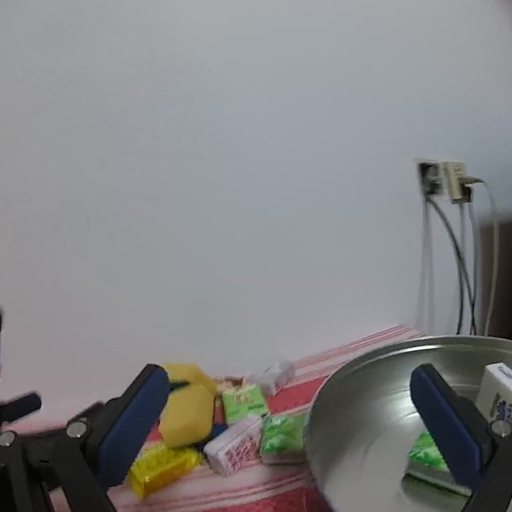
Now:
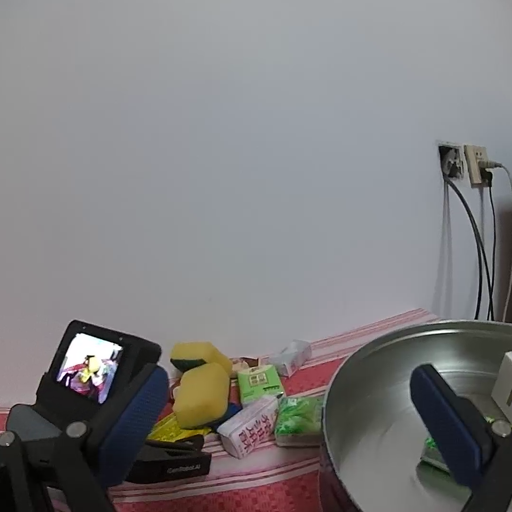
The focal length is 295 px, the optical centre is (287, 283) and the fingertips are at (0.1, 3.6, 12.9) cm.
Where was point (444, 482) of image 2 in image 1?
[429, 493]
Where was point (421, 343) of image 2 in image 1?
[403, 360]
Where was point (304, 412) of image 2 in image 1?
[288, 429]
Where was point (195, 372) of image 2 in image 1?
[180, 393]
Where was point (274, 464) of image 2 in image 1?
[261, 481]
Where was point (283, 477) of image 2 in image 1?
[270, 493]
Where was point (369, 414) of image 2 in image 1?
[352, 430]
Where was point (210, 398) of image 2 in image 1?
[195, 419]
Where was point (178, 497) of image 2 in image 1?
out of view
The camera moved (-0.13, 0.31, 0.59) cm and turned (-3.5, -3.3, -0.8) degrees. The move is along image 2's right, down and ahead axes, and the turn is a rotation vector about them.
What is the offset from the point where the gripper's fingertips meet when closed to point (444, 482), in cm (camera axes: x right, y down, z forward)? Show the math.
Match in image 1: (429, 493)
Lens distortion: too large to triangulate
Estimated depth ≈ 15.6 cm
Right of the camera ≈ 11.5 cm
Down from the camera ≈ 14.6 cm
Offset = (right, down, depth) - fingertips = (11.5, 14.6, 15.6) - (0.1, 3.6, 12.9) = (11.4, 11.0, 2.7) cm
Would closing now pinch that exact spot? no
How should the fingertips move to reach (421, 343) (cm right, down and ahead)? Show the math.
Match in image 1: (403, 360)
Lens distortion: too large to triangulate
Estimated depth ≈ 25.9 cm
Right of the camera ≈ 12.9 cm
Down from the camera ≈ 5.9 cm
Offset = (right, down, depth) - fingertips = (12.9, 5.9, 25.9) - (0.1, 3.6, 12.9) = (12.8, 2.3, 13.0) cm
Would closing now pinch that exact spot? no
